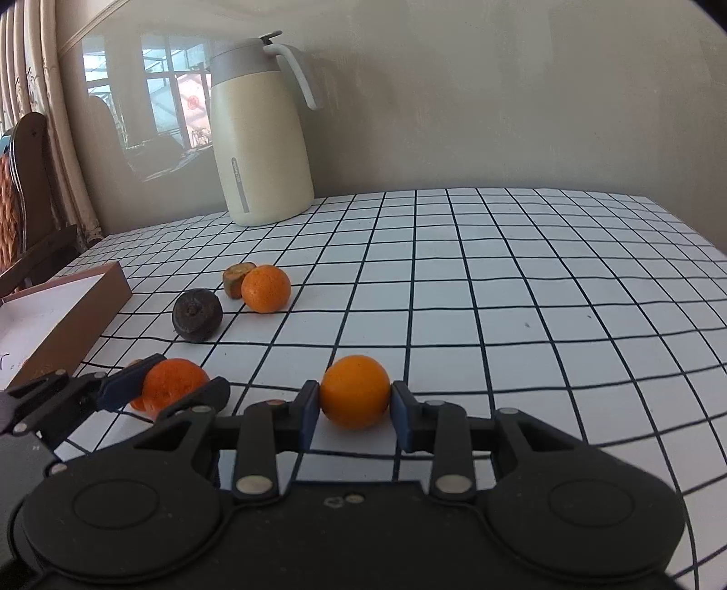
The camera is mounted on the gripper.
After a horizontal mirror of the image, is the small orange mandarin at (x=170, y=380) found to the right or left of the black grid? Right.
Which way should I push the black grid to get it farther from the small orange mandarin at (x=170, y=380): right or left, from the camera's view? Right.
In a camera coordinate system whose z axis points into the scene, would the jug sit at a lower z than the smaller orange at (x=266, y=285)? No.
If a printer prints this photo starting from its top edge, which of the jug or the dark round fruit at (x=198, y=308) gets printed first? The jug.
